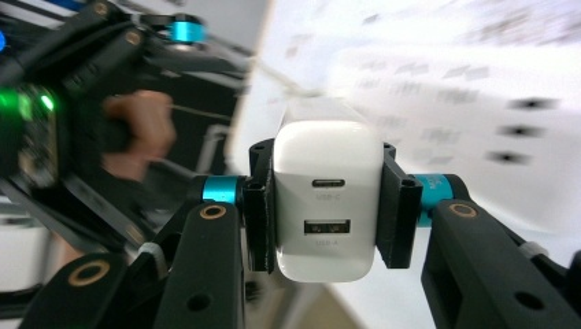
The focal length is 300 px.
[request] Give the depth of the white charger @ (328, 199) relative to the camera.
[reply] About 3.6 in from the camera.
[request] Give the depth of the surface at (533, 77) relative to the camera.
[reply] About 5.7 in from the camera.
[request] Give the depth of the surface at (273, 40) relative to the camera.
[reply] About 19.7 in from the camera.
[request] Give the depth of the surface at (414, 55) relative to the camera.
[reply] About 8.2 in from the camera.
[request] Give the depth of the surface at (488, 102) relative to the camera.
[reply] About 6.3 in from the camera.
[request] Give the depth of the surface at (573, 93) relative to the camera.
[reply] About 5.1 in from the camera.
